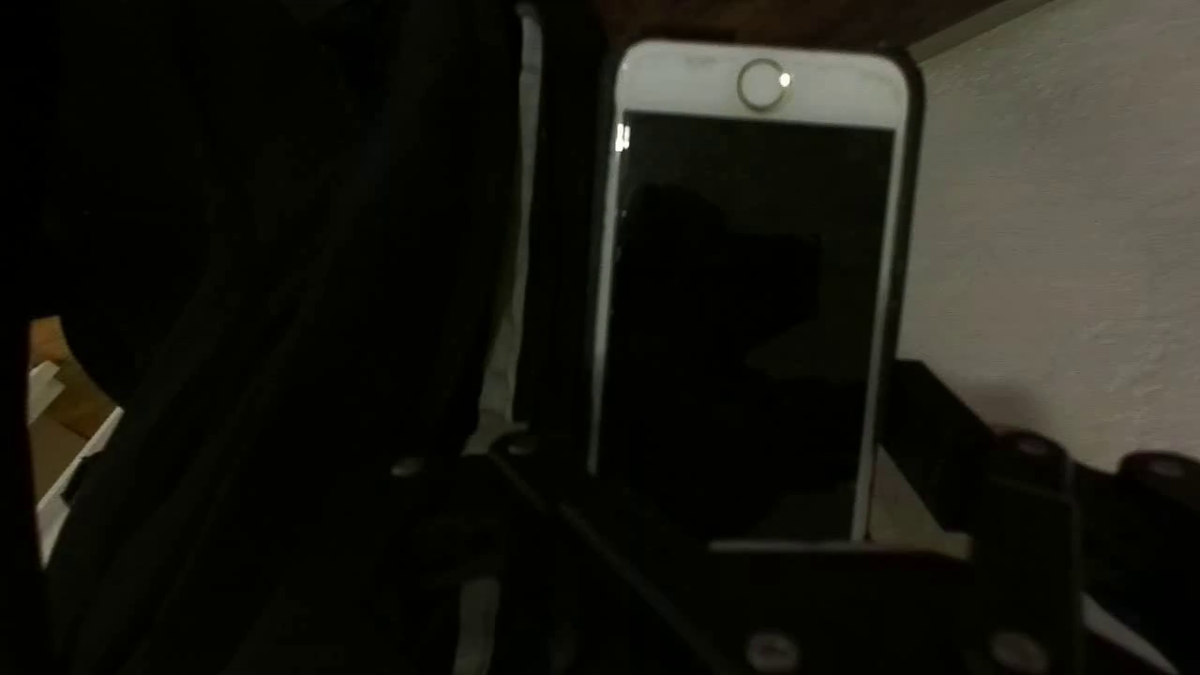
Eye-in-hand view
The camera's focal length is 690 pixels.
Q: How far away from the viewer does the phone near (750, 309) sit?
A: I'd estimate 15.0 centimetres.
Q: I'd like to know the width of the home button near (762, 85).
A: Around 1.1 centimetres across.
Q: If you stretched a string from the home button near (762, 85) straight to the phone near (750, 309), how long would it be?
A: roughly 4.6 centimetres
